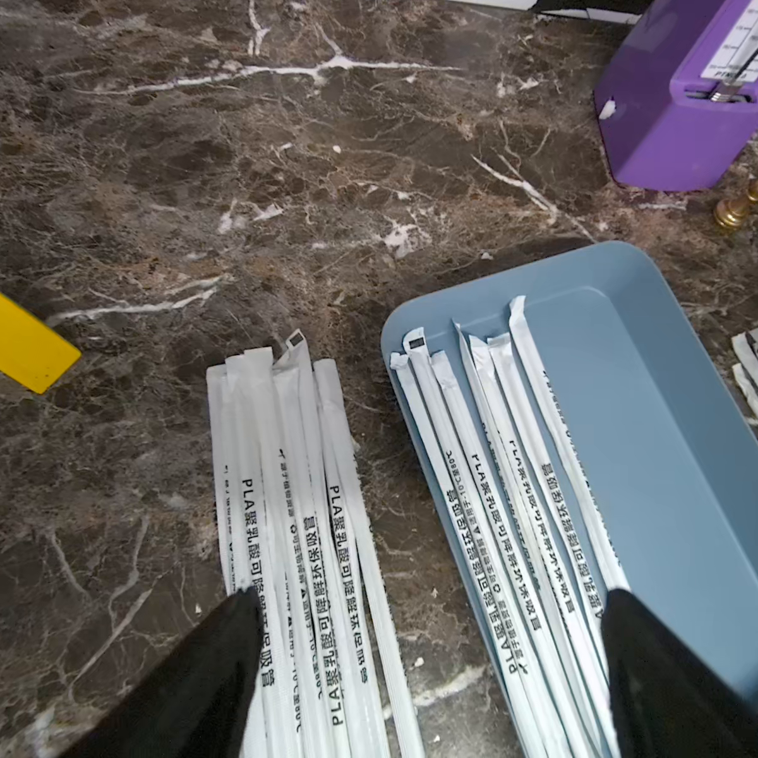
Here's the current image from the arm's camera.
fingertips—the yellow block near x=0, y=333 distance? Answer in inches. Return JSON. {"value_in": 10.3}
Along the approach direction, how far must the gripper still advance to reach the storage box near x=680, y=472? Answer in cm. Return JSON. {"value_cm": 15.0}
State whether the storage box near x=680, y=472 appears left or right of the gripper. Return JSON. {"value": "right"}
